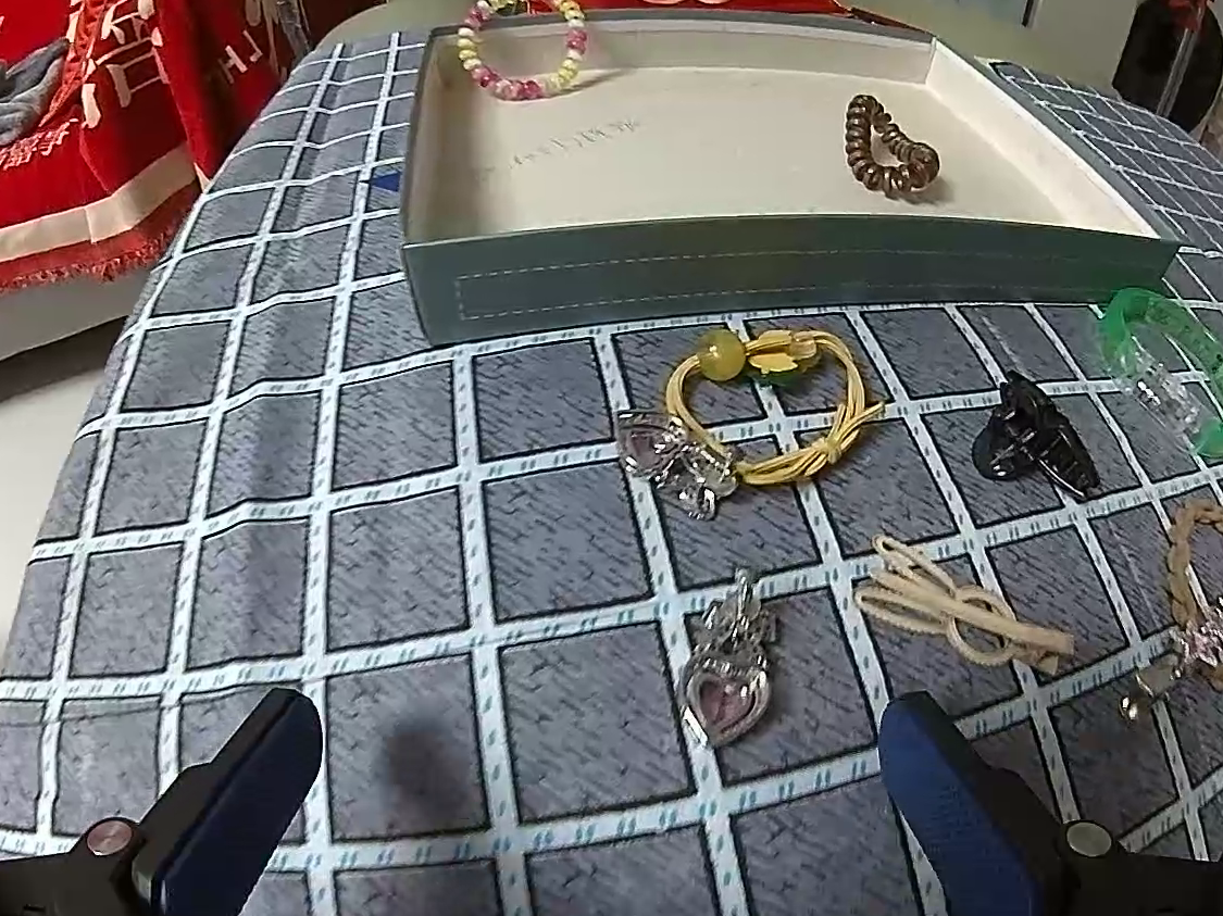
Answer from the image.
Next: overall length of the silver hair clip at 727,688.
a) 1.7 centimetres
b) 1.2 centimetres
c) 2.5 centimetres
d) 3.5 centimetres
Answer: d)
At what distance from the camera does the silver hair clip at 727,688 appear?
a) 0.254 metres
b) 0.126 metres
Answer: b)
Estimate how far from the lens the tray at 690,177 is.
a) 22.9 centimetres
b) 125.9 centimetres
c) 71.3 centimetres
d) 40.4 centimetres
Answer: a)
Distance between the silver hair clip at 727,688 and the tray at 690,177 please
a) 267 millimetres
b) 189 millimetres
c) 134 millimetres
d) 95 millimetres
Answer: b)
